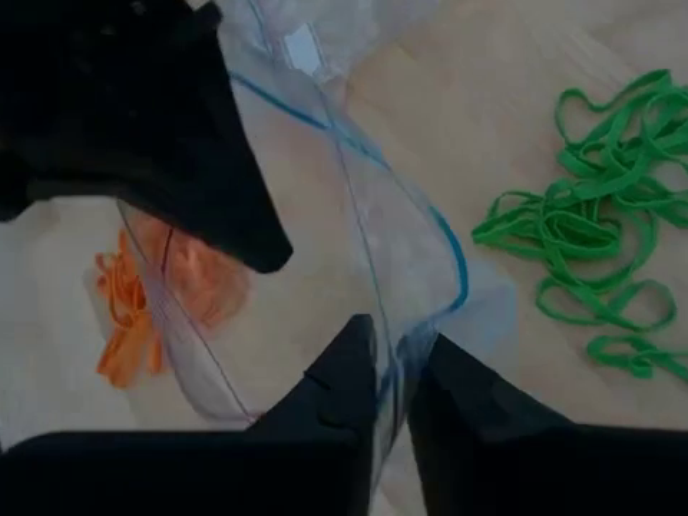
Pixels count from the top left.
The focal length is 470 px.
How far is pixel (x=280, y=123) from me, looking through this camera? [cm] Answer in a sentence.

The depth is 34.2cm.

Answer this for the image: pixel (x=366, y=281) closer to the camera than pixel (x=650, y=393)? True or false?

false

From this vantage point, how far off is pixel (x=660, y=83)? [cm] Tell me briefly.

Looks like 26.2cm.

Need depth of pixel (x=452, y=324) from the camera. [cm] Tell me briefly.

Estimated at 26.7cm.

